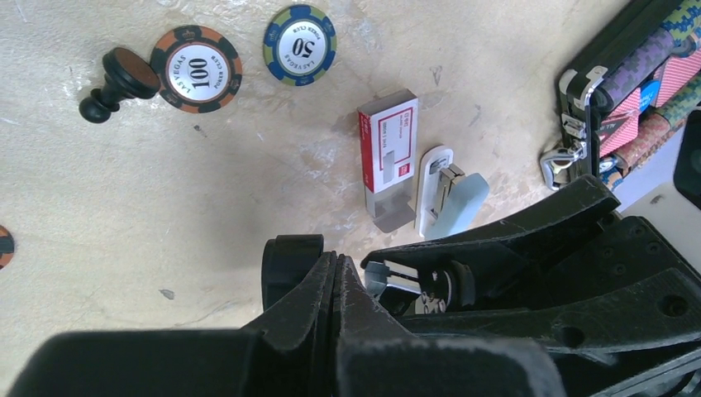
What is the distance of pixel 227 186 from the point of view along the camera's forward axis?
212mm

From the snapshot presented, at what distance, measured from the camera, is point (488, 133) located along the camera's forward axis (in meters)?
0.32

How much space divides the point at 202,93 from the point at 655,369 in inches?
8.31

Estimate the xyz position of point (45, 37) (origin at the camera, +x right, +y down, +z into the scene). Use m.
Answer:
(-0.115, -0.060, 0.130)

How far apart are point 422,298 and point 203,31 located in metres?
0.15

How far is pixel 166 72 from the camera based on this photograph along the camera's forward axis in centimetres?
15.5

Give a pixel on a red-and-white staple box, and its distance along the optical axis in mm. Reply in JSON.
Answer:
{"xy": [388, 149], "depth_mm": 244}

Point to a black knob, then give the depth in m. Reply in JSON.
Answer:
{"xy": [120, 80], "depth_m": 0.133}

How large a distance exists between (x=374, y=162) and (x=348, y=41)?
0.265 ft

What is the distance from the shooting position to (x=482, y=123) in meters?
0.31

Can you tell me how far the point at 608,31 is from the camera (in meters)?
0.31

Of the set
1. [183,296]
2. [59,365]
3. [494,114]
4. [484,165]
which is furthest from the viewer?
[484,165]

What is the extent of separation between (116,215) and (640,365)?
0.24 metres

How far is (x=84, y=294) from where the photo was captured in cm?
20.6

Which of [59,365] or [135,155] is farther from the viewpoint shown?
[135,155]

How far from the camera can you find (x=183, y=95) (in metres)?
0.16

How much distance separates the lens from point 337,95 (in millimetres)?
213

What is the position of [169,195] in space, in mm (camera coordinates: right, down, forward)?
(-103, -3, 196)

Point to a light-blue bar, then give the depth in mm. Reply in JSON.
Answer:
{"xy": [453, 205], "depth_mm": 279}

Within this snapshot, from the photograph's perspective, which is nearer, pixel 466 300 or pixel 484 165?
pixel 466 300
